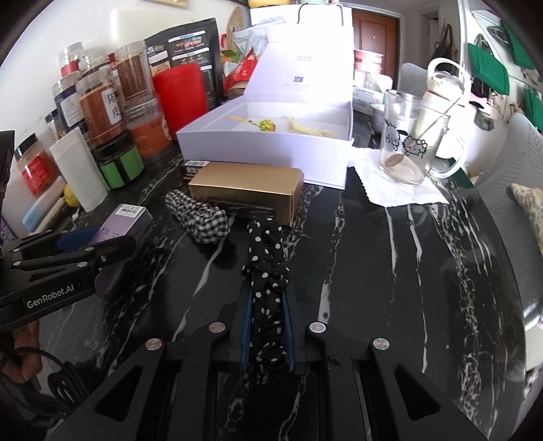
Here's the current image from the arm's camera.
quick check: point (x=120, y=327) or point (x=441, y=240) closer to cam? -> Point (x=120, y=327).
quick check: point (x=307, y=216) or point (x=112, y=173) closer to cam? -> Point (x=307, y=216).
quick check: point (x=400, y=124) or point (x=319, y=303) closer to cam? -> Point (x=319, y=303).
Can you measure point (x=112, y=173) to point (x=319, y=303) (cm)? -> 32.9 cm.
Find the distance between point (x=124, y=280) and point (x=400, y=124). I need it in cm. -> 32.6 cm.
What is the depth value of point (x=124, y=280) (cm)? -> 16.2 cm.
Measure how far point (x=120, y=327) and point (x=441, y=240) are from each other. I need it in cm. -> 31.6 cm.
